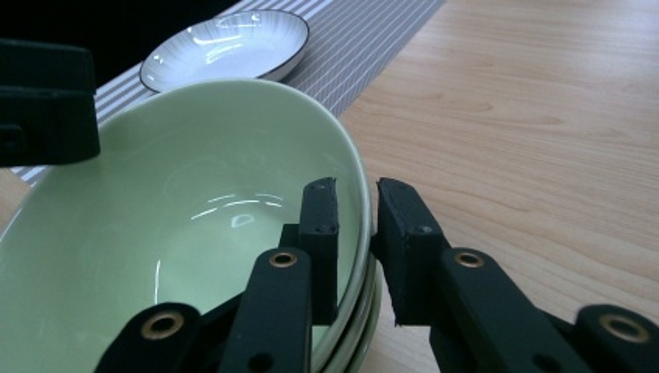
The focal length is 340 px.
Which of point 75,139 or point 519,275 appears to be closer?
point 75,139

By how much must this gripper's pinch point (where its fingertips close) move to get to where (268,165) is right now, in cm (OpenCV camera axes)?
(-3.4, -1.5, 3.0)

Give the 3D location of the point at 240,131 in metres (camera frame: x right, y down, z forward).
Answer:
(-0.034, -0.021, 0.129)

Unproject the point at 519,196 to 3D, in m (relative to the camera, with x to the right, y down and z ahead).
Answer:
(0.121, 0.007, 0.213)

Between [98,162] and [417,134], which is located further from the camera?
[417,134]

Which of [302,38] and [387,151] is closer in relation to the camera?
[387,151]

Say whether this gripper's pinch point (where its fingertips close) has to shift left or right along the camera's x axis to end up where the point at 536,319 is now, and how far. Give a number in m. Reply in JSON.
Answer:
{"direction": "right", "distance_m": 0.024}

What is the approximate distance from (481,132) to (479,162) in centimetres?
3.2

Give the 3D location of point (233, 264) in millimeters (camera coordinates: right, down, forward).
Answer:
(-43, 36, 154)

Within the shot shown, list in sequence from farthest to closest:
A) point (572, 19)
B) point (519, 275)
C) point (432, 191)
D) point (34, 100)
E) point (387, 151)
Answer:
point (572, 19), point (387, 151), point (432, 191), point (519, 275), point (34, 100)

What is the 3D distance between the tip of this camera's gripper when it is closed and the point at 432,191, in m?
0.129

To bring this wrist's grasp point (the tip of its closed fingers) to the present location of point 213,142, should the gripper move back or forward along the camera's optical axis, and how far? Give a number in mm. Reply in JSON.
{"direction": "forward", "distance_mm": 22}

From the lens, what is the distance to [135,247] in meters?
0.143

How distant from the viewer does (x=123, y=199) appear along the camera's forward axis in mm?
129

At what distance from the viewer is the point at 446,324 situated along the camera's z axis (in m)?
0.068

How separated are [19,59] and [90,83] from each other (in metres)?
0.027

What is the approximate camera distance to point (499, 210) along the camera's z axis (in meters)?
0.209

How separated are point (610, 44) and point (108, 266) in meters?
0.414

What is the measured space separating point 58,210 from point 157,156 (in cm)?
3.7

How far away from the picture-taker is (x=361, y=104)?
30.1 centimetres

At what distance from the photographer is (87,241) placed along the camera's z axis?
4.61 inches

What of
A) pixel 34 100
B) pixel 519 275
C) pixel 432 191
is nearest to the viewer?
pixel 34 100

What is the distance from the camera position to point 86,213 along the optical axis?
4.52 inches

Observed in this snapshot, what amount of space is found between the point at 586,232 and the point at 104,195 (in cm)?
23.8

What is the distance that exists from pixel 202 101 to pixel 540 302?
0.598ft

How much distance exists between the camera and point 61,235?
10.6cm

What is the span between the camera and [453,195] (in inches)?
8.73
